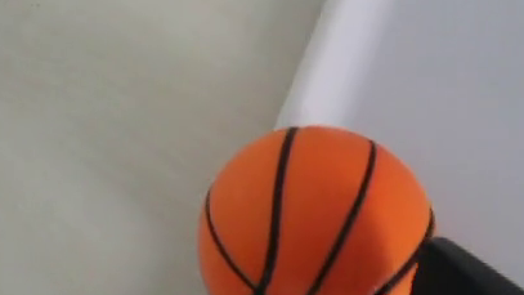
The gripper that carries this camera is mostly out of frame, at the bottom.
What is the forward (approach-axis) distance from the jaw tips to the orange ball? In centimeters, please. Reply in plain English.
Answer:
The along-axis distance from the fingertips to the orange ball works out to 1.2 centimeters.
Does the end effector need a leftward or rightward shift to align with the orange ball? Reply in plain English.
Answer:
In this image, the orange ball sits on the gripper's right.
